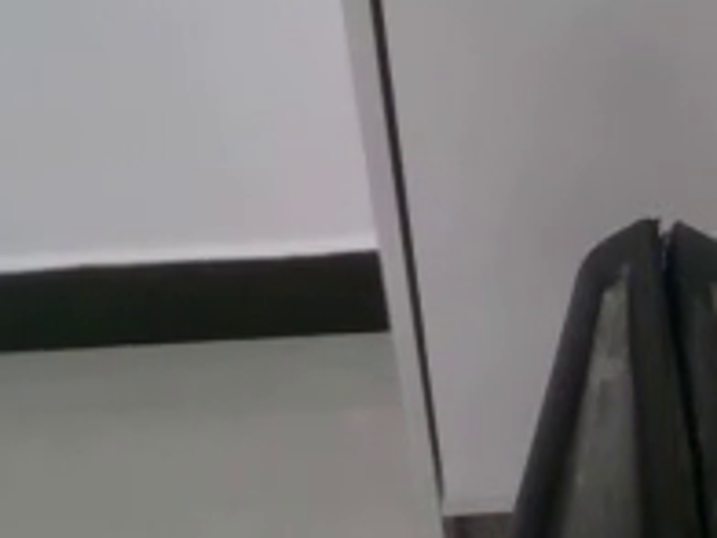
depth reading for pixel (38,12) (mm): 703
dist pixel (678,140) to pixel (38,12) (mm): 416
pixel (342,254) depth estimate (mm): 796
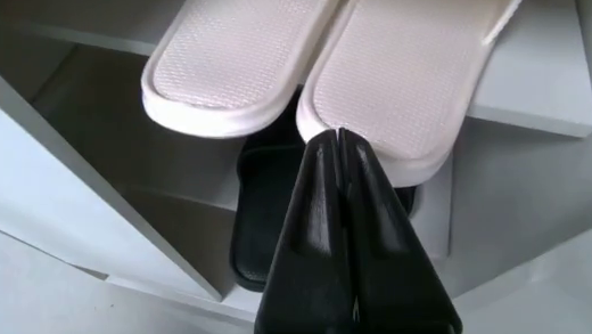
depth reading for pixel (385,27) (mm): 247
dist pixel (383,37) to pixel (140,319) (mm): 680
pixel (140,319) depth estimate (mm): 700
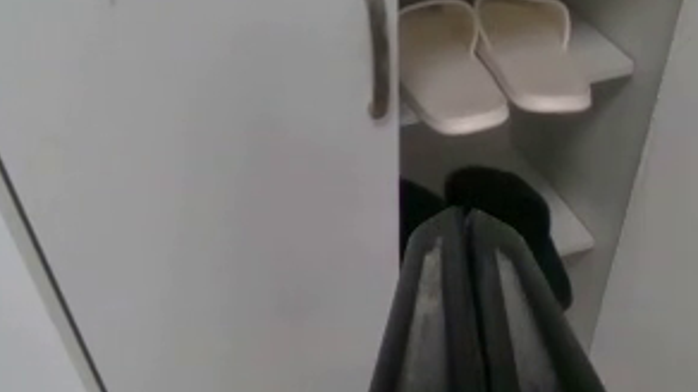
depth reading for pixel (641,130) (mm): 687
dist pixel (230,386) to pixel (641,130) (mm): 412
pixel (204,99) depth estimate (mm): 460
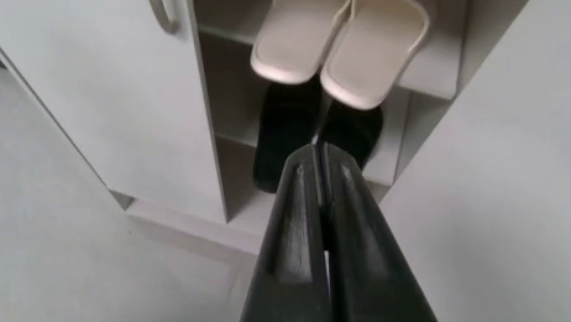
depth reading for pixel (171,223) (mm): 928
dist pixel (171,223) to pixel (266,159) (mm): 407
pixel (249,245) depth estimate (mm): 912
